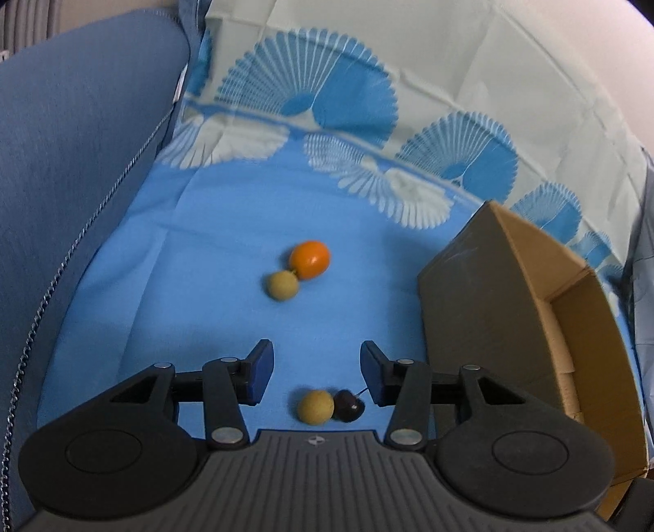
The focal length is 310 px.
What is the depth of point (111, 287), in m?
0.221
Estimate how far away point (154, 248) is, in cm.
25.7
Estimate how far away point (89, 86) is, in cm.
15.6
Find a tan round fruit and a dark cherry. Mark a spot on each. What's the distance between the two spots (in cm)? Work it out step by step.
Tan round fruit: at (316, 406), depth ≈ 21.2 cm
Dark cherry: at (348, 404), depth ≈ 22.1 cm
Gap in the image plane ≈ 2.5 cm
Depth gap = 22.1 - 21.2 = 0.9 cm
Total distance = √(gap in the image plane² + depth gap²) = √(2.5² + 0.9²) = 2.7 cm
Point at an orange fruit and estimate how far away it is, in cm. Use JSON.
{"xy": [309, 258], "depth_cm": 28.3}
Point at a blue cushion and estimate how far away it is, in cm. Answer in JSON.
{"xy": [82, 163], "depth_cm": 16.9}
